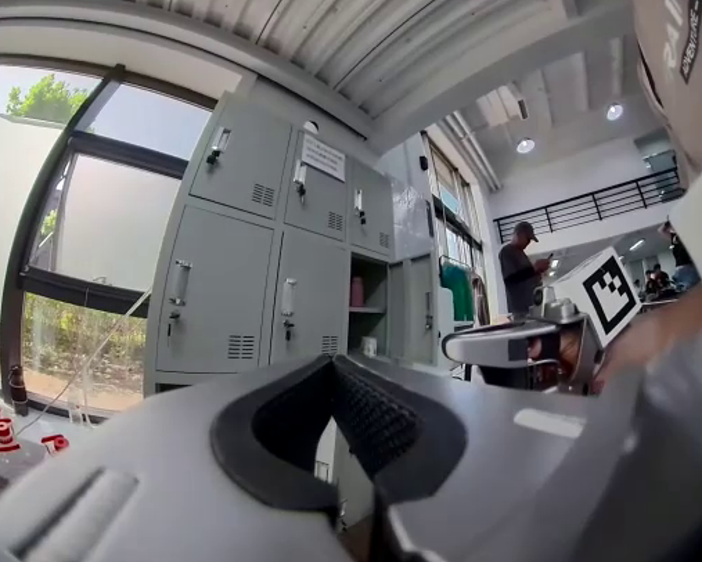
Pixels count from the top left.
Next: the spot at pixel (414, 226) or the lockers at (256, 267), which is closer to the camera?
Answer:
The lockers at (256, 267)
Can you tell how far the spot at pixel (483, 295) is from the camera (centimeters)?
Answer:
275.3 centimeters
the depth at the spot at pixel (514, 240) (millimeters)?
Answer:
1814 millimeters
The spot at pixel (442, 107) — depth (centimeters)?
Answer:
129.0 centimeters
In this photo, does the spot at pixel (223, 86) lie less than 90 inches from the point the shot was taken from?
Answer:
Yes
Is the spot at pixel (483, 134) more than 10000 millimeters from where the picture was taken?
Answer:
No
